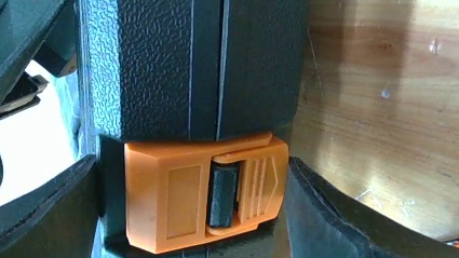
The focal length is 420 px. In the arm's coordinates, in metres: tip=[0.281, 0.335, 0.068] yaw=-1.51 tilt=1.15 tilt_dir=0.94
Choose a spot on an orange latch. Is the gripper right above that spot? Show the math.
Orange latch: at (167, 175)
Where the gripper would land: (311, 143)
Offset right in the image ~ 0.018 m (measured parallel to the ground, though from here the point appears left of the landing spot)
Offset up in the image ~ 0.007 m (measured parallel to the ground, though from here the point appears below the landing spot)
Image right, in the arm's axes = (cos(yaw), sin(yaw)) = (cos(-1.51), sin(-1.51)) = (0.061, -0.998)
Image up, in the arm's axes = (-sin(yaw), cos(yaw)) = (0.998, 0.061)
Move = offset right * image right + offset up * image up = 0.018 * (0.061, -0.998) + 0.007 * (0.998, 0.061) = (0.008, -0.018) m
Goal = tip + move = (0.281, 0.335) + (0.008, -0.018) = (0.289, 0.317) m
Distance to move = sqrt(0.008**2 + (-0.018)**2) = 0.01970 m
Lined up (within 0.02 m)? 0.01970 < 0.02, so yes
